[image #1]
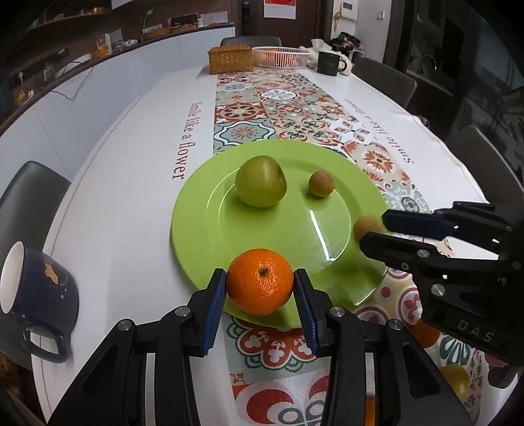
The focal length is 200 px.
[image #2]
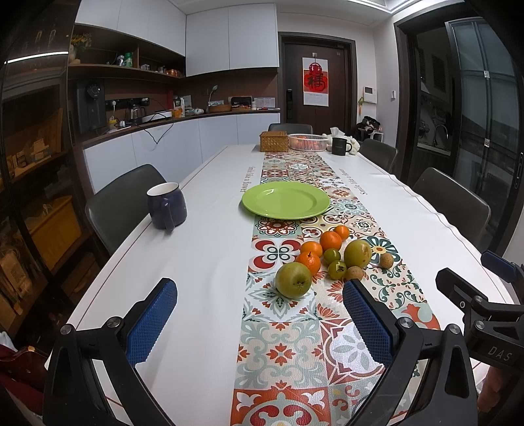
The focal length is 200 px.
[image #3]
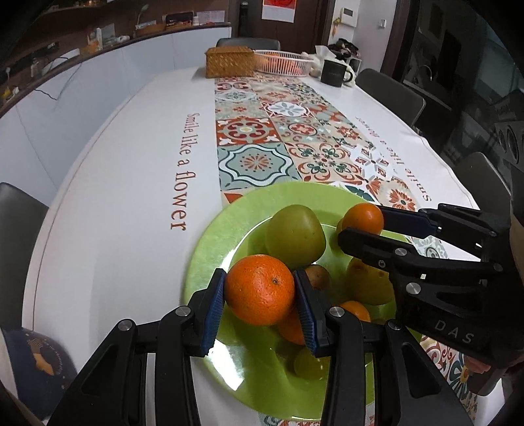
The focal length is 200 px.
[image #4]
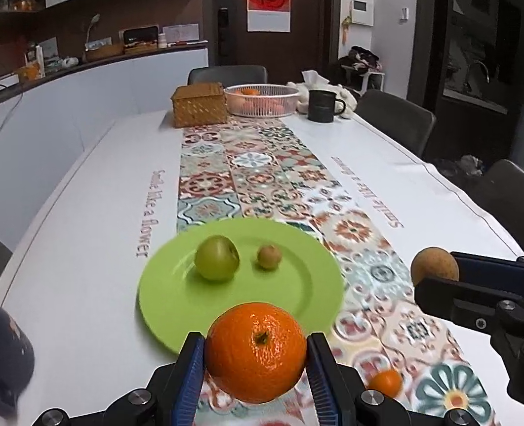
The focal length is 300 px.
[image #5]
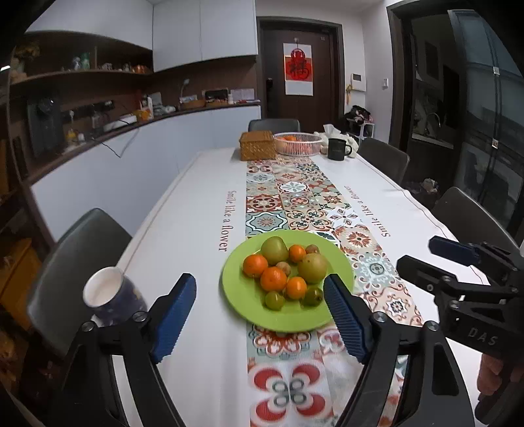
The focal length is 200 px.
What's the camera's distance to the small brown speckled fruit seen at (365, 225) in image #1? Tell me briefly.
Maybe 13.3 centimetres.
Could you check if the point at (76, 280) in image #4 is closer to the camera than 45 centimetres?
Yes.
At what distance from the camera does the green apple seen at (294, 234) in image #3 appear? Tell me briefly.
Approximately 13.6 centimetres.
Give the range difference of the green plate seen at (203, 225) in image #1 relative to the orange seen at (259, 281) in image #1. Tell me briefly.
8.1 centimetres farther.
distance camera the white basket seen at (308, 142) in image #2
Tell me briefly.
About 104.6 centimetres.
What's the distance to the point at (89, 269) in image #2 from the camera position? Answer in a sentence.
It's 100.8 centimetres away.
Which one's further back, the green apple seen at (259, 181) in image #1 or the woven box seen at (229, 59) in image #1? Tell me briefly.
Probably the woven box.
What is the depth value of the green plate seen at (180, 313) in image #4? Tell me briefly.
Depth: 28.5 centimetres.
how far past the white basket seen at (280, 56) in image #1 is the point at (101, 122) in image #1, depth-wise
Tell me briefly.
Approximately 24.4 centimetres.
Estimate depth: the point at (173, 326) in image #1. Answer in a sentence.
It's 6.5 centimetres away.
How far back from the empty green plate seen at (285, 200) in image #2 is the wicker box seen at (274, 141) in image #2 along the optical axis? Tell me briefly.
Approximately 52.6 centimetres.
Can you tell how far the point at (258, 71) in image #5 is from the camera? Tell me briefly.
166.0 centimetres, roughly.
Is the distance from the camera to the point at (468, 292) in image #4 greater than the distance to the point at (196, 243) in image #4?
No.
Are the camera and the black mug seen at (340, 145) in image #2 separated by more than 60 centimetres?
Yes.
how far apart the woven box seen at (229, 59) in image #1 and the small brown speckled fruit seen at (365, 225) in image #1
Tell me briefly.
Around 71.7 centimetres.
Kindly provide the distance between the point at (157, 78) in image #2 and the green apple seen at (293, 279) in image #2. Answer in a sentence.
That's roughly 224.4 centimetres.
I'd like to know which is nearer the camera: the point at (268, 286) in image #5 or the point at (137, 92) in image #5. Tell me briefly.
Going with the point at (268, 286) in image #5.
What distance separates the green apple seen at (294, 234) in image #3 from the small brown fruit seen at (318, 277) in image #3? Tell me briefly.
Roughly 3.6 centimetres in a straight line.
